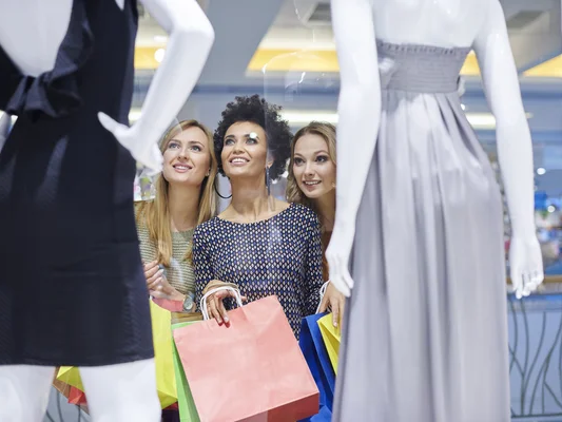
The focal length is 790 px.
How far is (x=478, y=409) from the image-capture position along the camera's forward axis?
213cm

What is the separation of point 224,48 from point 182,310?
1150 mm

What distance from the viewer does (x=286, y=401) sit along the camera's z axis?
260cm

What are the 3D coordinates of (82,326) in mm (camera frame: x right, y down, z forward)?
(-446, 260, 1773)

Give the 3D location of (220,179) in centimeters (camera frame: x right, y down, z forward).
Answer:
(-24, -12, 315)

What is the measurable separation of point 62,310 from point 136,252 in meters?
0.21

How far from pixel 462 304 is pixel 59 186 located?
3.59ft

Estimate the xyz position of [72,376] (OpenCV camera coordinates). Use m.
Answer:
(-0.65, 0.51, 2.45)

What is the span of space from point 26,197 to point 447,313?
1.13 meters

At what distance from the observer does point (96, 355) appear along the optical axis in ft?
5.77

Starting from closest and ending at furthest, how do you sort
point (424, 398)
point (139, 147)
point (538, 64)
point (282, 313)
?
point (139, 147), point (424, 398), point (282, 313), point (538, 64)

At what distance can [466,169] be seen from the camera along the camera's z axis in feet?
7.05

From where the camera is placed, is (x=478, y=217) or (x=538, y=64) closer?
(x=478, y=217)

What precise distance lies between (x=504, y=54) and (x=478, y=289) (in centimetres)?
67

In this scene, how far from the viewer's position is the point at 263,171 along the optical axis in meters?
3.10

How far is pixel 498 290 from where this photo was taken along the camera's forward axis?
218cm

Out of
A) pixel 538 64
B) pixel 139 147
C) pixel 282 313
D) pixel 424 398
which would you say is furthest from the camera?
pixel 538 64

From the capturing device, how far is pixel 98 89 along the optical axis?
1.79 meters

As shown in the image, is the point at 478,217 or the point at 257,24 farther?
the point at 257,24

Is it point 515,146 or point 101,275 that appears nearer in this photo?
point 101,275

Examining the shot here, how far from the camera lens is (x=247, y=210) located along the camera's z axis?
304 cm

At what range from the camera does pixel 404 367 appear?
2093 mm

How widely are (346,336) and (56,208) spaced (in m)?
0.86
